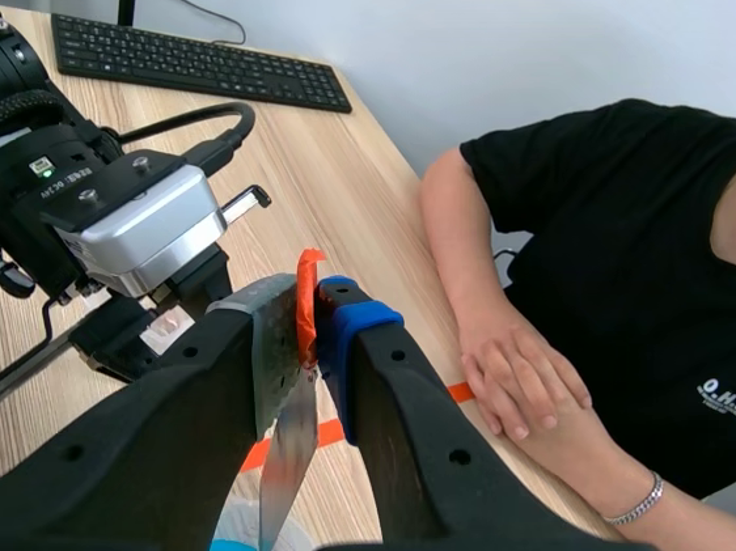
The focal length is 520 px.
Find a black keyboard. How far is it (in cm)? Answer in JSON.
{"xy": [96, 50], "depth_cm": 64.2}
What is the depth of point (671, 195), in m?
0.542
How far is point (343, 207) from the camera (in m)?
0.657
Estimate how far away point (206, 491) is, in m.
0.090
